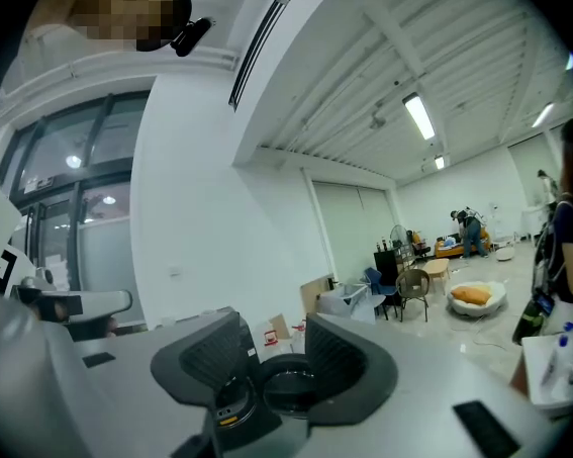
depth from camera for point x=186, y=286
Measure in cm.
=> 116.3
